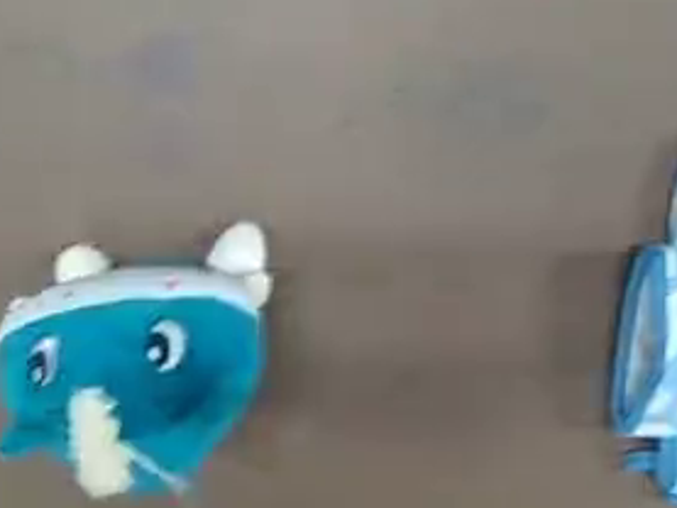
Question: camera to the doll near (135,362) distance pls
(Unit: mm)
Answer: 444

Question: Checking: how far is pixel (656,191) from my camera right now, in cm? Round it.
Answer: 64

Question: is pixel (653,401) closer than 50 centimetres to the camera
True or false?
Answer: False.

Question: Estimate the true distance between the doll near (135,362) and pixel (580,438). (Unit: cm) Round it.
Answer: 35

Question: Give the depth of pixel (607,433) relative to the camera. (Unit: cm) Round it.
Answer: 66

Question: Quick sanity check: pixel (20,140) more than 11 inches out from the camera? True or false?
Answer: True.

